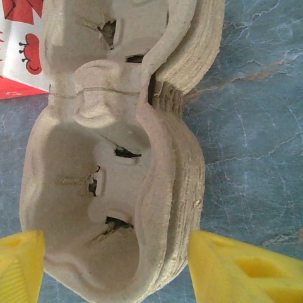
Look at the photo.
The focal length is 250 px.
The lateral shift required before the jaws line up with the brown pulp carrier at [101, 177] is 0.011 meters left.
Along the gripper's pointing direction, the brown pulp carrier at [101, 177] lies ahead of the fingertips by 0.079 meters.
